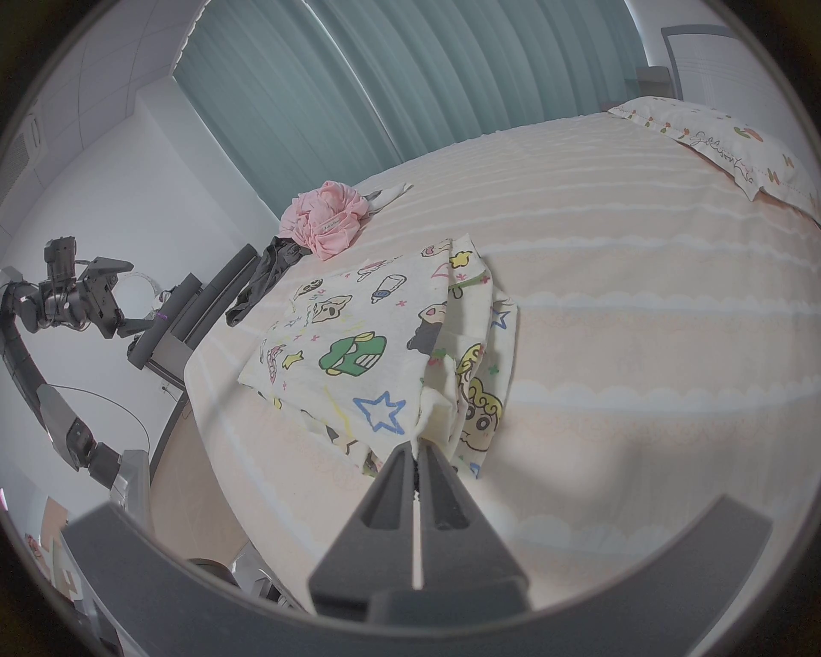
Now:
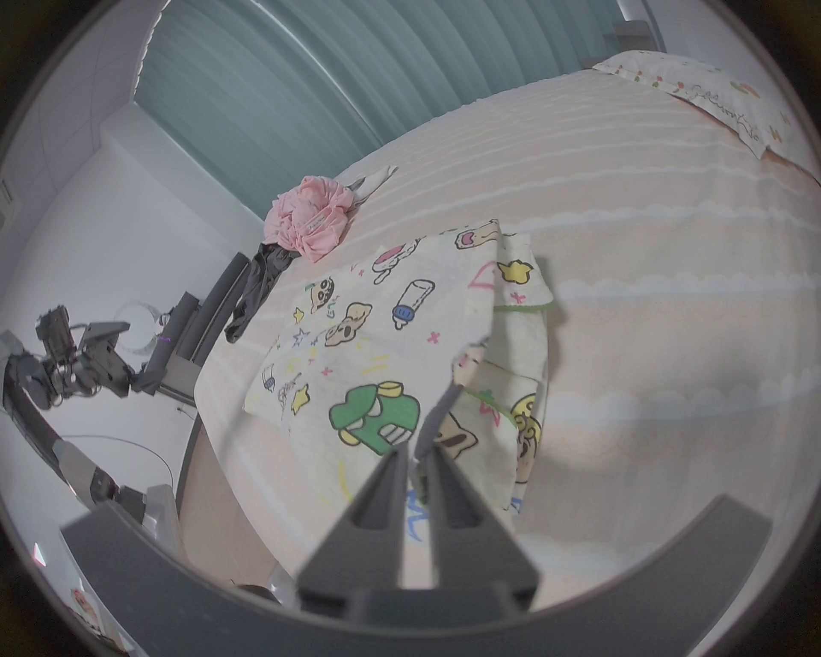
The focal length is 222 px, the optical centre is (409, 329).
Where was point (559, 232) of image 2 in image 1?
[541, 253]
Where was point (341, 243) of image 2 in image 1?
[351, 246]
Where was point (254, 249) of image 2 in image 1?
[266, 241]
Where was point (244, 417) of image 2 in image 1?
[235, 390]
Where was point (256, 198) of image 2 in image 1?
[273, 194]
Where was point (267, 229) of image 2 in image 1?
[282, 224]
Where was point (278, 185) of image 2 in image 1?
[295, 185]
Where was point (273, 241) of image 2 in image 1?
[286, 236]
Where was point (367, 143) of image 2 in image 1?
[387, 158]
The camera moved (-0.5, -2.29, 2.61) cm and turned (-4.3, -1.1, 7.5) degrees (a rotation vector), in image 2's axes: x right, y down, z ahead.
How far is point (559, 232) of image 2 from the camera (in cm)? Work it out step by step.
Match in image 1: (541, 253)
Lens distortion: too large to triangulate
Estimated depth ~ 15.4 cm
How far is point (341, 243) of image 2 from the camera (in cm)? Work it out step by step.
Match in image 1: (351, 246)
Lens distortion: small
With the camera's turn undone = (351, 246) rotated by (4.3, 1.1, -7.5) degrees = (342, 235)
Parallax in y = 235 - 243 = -8 px, too small to triangulate
Estimated depth ~ 41.0 cm
